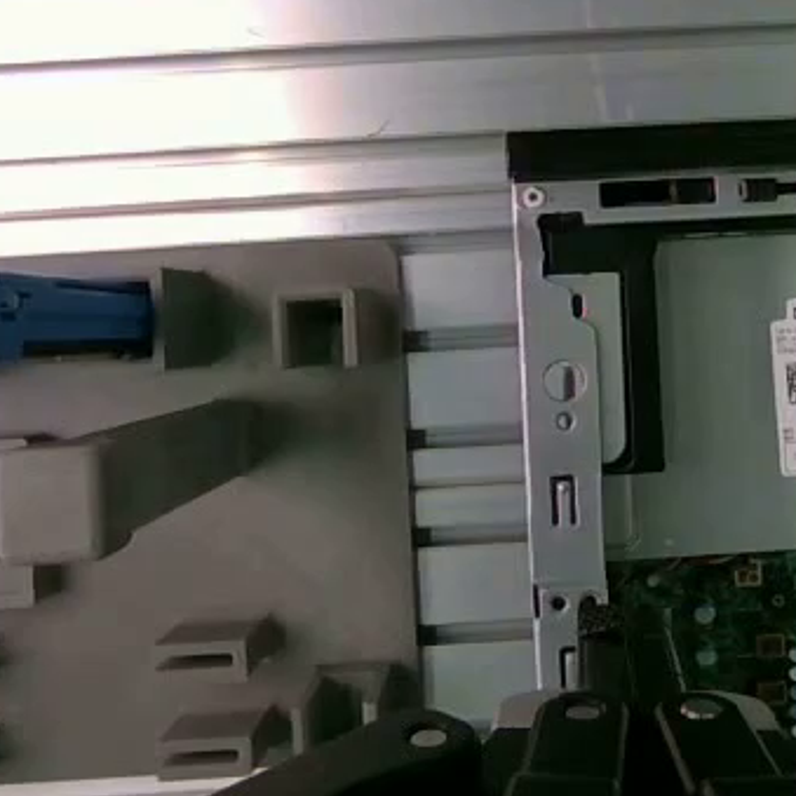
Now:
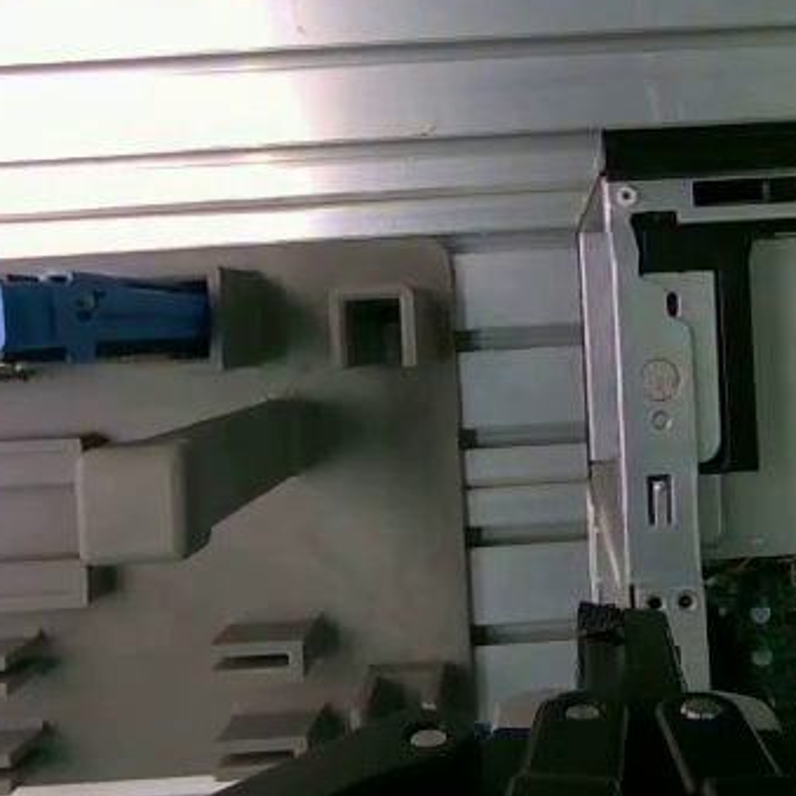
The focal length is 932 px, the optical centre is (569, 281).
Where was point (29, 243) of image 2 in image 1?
out of view
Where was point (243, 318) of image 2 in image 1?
[187, 318]
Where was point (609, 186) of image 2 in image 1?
[516, 187]
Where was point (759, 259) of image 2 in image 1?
[666, 260]
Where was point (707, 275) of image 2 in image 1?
[613, 277]
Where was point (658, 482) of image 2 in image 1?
[562, 483]
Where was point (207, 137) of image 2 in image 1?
[157, 138]
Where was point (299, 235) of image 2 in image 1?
[258, 236]
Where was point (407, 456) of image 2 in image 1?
[354, 456]
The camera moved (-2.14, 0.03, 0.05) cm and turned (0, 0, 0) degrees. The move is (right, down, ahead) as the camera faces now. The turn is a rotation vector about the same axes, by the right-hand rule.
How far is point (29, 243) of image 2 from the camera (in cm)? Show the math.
Same point in image 1: out of view, so can't triangulate
Depth by eye ≈ 37.7 cm
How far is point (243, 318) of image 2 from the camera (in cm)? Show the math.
Same point in image 1: (187, 318)
Lens distortion: small
Without the rotation = (187, 318) rotated by (0, 0, 0) degrees = (187, 318)
Disparity in x = 187 - 243 = -56 px
Pixels from centre = 187 - 569 = -382 px
Depth = (focal length * move right - pixels from centre * move ahead) / disparity = (932 * (-2.14) - (-382) * 0.05) / (-56) = (-1994.48 - (-19.1)) / (-56) = -1975.38 / (-56) = 35.3 cm
